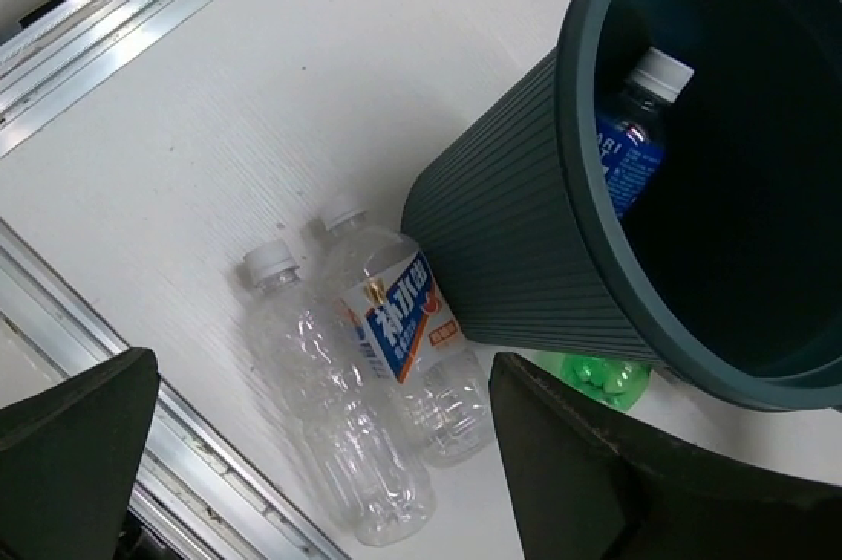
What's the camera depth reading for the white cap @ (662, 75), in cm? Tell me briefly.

About 34.5 centimetres.

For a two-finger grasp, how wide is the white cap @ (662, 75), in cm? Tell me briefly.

Roughly 2.9 centimetres.

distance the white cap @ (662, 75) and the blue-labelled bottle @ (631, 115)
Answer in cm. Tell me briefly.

About 2.6 centimetres, straight-line.

